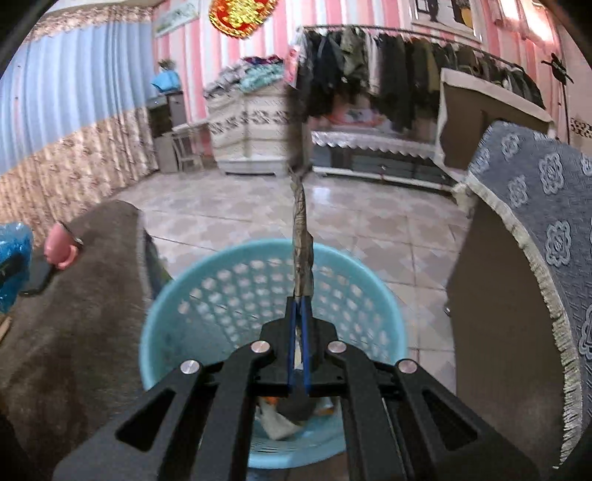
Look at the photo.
Question: How far does the basket at pixel (184, 296) lie from the point of view of this shot?
A: 0.8 ft B: 1.8 ft C: 1.2 ft
Answer: A

Question: Tell me the distance between the basket at pixel (184, 296) and pixel (209, 386).
A: 0.6 ft B: 0.3 ft
Answer: A

Question: Is pixel (258, 217) at less than 6.3 ft from the camera?
A: No B: Yes
Answer: B

Question: Need the farther of pixel (320, 248) and pixel (202, 77) from the camera.
A: pixel (202, 77) B: pixel (320, 248)
Answer: A

Question: Along the viewing direction, how far away is pixel (338, 195)?
A: 8.0 ft B: 5.2 ft
Answer: B

Question: Is pixel (301, 58) nearer to the camera than pixel (209, 386), or the other way round?
A: pixel (301, 58) B: pixel (209, 386)
Answer: B

